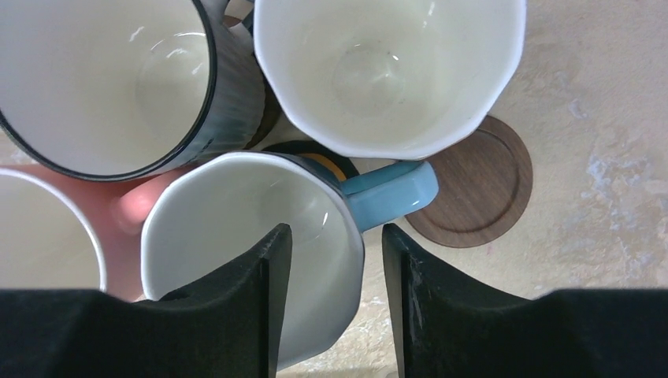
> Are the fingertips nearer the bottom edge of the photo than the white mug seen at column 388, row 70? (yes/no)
Yes.
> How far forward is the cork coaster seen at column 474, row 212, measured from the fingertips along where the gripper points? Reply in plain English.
Looks like 5.2 cm.
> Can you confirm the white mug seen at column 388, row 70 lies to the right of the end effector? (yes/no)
Yes.
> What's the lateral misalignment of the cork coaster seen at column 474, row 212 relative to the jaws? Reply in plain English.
Roughly 9.1 cm right.
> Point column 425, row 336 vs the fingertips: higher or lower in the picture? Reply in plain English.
In the picture, point column 425, row 336 appears lower than the fingertips.
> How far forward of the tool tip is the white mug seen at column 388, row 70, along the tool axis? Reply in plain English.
Around 11.1 cm forward.
